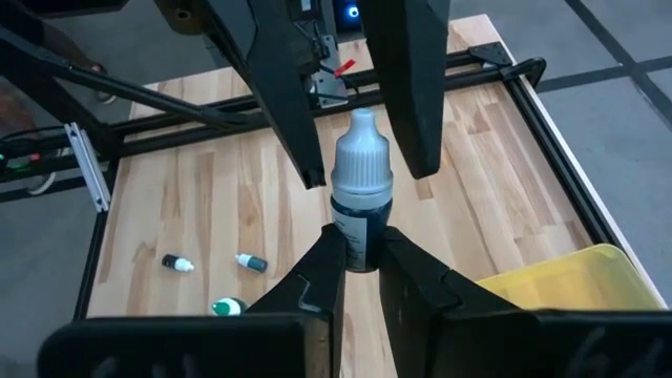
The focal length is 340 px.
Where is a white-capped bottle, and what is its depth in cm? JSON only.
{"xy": [362, 173], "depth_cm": 8.9}
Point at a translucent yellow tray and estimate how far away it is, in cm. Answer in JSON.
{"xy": [589, 279], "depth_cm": 43.2}
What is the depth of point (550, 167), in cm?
51.8
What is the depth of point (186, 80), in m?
0.73
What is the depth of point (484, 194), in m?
0.51
